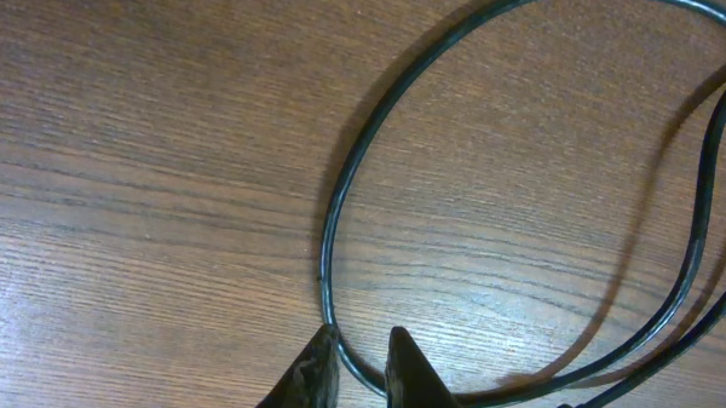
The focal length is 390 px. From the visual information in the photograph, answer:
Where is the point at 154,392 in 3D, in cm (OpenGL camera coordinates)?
(-9.2, -8.3, -17.3)

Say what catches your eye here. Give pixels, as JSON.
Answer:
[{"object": "loop cable", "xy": [323, 268]}]

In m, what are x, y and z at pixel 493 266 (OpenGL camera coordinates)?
(0.061, -0.029, -0.182)

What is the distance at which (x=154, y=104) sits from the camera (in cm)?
14.6

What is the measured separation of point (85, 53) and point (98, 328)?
4.22 inches

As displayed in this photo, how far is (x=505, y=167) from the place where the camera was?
172 millimetres

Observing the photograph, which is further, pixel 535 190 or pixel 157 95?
pixel 535 190

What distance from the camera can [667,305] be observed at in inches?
7.91

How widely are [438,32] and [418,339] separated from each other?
0.446 feet

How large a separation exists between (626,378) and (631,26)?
0.181 metres

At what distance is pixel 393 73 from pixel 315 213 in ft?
0.213

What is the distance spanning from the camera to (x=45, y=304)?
157mm

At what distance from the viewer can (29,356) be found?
6.34 inches

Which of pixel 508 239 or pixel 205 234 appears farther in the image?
pixel 508 239

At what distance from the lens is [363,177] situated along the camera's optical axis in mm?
164

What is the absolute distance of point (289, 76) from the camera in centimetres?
15.1

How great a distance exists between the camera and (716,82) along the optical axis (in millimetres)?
177
